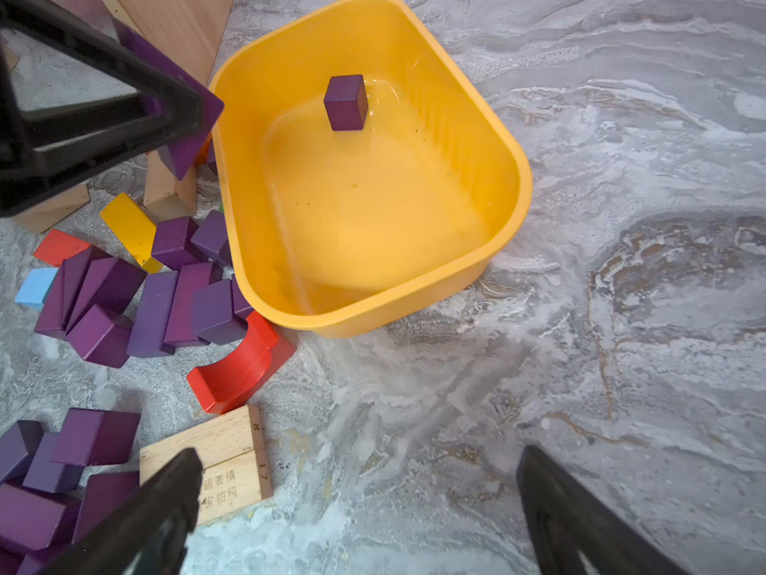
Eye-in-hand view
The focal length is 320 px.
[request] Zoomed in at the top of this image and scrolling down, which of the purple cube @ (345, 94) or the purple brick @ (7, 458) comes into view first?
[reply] the purple cube
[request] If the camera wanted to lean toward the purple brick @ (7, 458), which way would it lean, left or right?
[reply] left
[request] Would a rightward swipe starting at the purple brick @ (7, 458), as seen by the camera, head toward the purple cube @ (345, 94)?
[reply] yes
